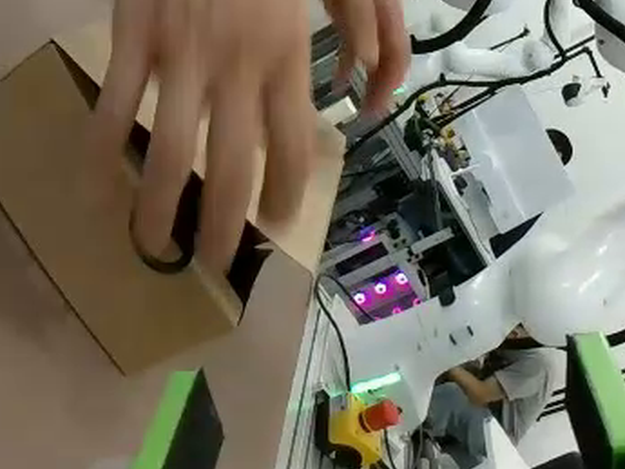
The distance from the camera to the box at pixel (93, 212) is 0.3 m.
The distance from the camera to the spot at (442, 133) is 2.8 m.
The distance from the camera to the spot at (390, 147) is 2.4 m.
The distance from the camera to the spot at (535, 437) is 2.7 m.
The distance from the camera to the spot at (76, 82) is 0.3 m.
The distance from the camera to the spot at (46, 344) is 0.3 m.
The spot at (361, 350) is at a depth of 1.0 m.
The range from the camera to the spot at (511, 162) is 2.5 m.
